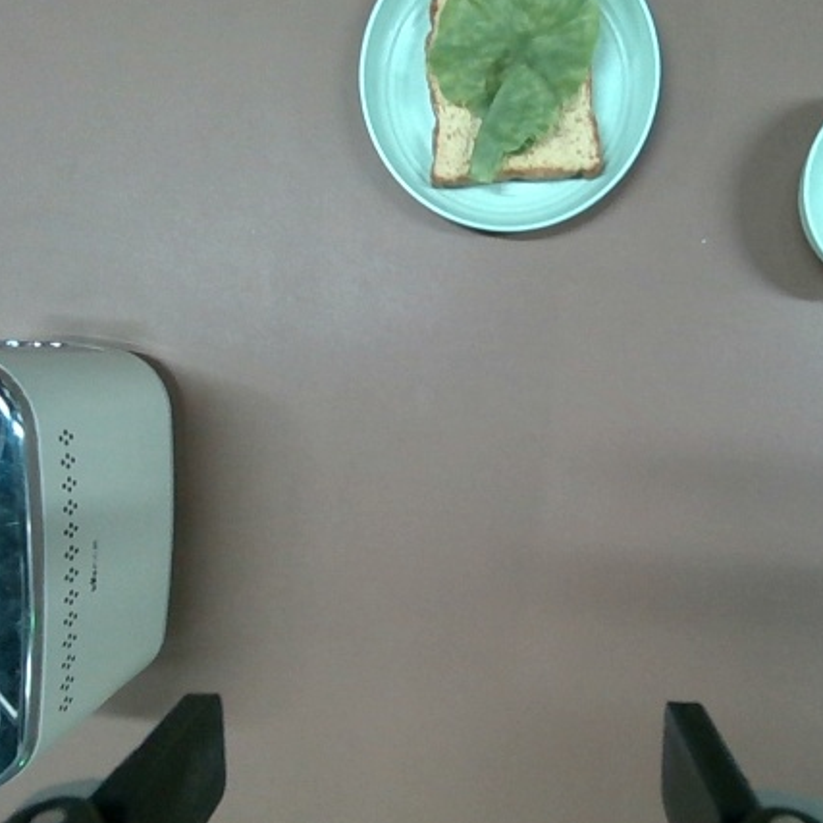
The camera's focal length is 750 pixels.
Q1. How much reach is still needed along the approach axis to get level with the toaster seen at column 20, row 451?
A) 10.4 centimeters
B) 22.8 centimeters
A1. B

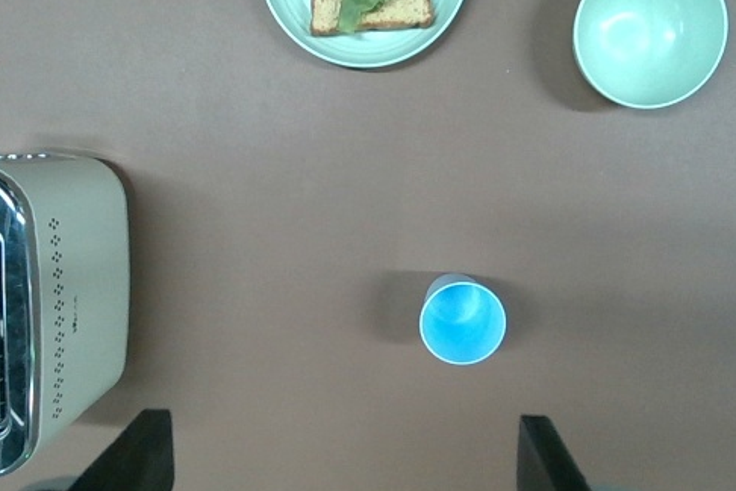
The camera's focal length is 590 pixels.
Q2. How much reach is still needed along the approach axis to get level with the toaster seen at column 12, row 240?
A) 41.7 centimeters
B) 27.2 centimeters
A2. B

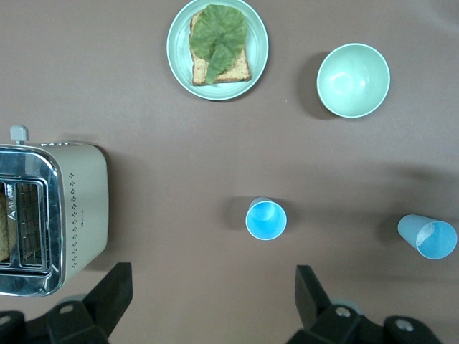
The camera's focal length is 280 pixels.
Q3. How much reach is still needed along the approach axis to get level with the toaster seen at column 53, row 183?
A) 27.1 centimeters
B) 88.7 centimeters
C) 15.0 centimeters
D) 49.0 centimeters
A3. A

